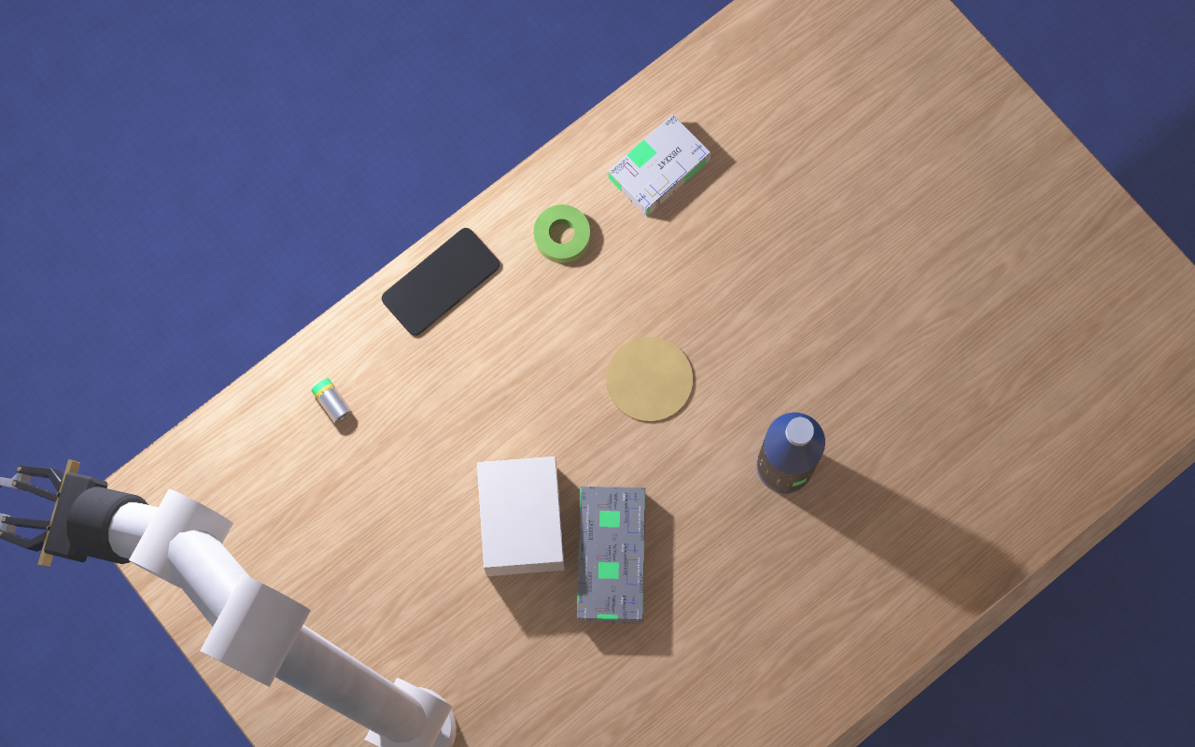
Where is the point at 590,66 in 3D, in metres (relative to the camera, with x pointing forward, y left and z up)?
(3.430, 0.012, 0.515)

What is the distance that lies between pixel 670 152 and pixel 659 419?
33.2 centimetres

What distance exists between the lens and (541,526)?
2361 mm

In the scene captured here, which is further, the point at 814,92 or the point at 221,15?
the point at 221,15

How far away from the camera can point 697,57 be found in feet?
8.434

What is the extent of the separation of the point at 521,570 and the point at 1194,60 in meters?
1.687

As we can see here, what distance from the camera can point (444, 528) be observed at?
2.428 m

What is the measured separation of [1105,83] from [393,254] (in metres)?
1.223

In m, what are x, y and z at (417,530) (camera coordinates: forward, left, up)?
(2.428, 0.214, -0.187)

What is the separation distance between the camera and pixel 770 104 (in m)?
2.555

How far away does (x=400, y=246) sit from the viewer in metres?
3.356

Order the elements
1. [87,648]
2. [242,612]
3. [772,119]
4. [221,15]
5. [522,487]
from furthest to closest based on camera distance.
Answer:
[221,15], [87,648], [772,119], [522,487], [242,612]

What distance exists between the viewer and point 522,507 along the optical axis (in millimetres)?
2367

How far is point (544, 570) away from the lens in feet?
7.901

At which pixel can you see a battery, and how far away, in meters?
(331, 401), 2.440 meters

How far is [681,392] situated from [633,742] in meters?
0.420

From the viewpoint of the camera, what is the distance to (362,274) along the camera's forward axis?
3345mm

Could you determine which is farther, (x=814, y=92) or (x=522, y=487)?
(x=814, y=92)
